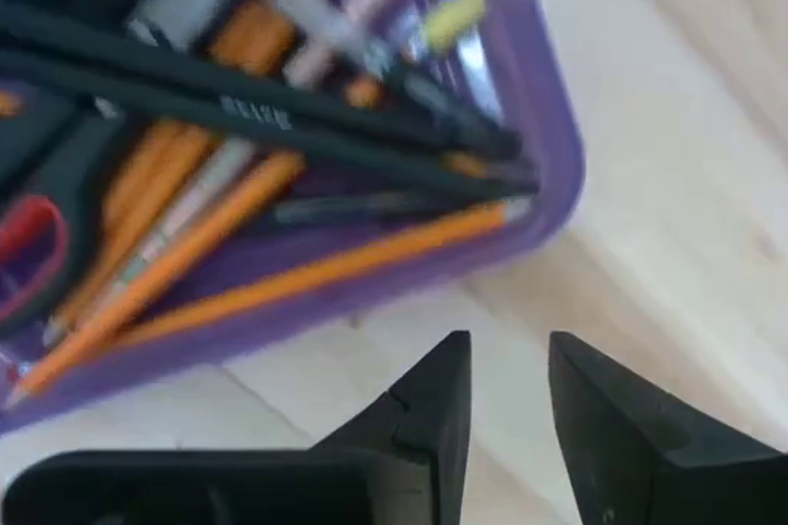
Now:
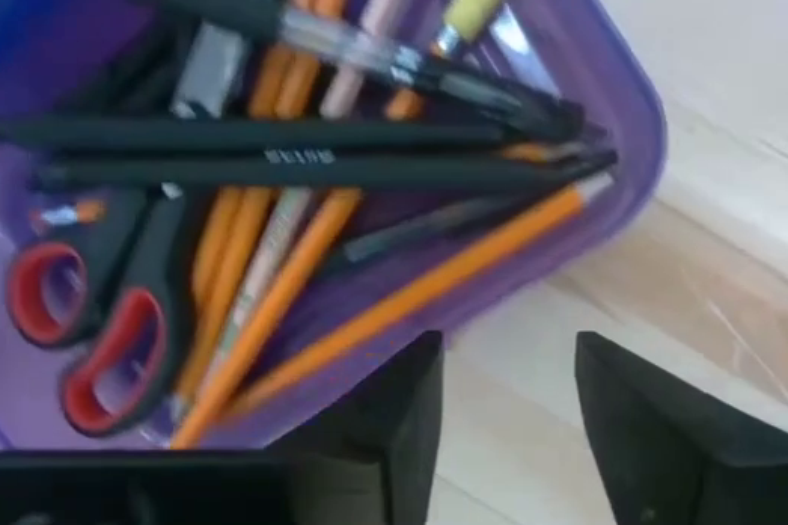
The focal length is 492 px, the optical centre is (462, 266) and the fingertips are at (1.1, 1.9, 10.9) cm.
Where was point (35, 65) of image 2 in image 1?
out of view
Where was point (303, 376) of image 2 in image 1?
[200, 324]
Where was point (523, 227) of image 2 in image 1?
[449, 228]
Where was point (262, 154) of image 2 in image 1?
[217, 98]
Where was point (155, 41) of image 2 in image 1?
out of view
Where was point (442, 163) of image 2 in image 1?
[390, 155]
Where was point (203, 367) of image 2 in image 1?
[93, 296]
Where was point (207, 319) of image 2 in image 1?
[112, 247]
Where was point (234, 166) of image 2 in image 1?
[185, 105]
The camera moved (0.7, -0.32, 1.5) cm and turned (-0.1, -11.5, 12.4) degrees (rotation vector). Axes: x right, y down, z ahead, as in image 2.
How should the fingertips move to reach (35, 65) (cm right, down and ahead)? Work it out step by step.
Match in image 1: out of view, so can't triangulate
Estimated depth ≈ 16.0 cm
Right of the camera ≈ -14.1 cm
Down from the camera ≈ -6.6 cm
Offset = (right, down, depth) − fingertips = (-14.1, -6.6, 16.0) − (1.1, 1.9, 10.9) = (-15.2, -8.5, 5.1) cm
If I closed now, would that point be between the fingertips? no
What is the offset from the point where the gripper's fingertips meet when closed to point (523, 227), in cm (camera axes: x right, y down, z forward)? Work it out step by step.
Match in image 1: (449, 228)
Lens distortion: small
Corrected for the turn = (449, 228) rotated by (0.1, 11.5, -12.4) degrees = (540, 220)
Parallax in x = 540 − 523 = 17 px
Pixels from centre = 540 − 462 = 78 px
Depth = (focal length × move right − pixels from centre × move ahead) / parallax = (492 × 0.7 − 78 × 1.5) / 17 = (344.4 − 117) / 17 = 227.4 / 17 = 13.4 cm
Right of the camera = (x − centre x) × depth / focal length = (523 − 462) × 13.4 / 492 = 1.7 cm
Down from the camera = (y − centre y) × depth / focal length = (227 − 266) × 13.4 / 492 = -1.1 cm
Offset = (right, down, depth) − fingertips = (1.7, -1.1, 13.4) − (1.1, 1.9, 10.9) = (0.6, -3.0, 2.5) cm
If I closed now, would that point be between the fingertips? no
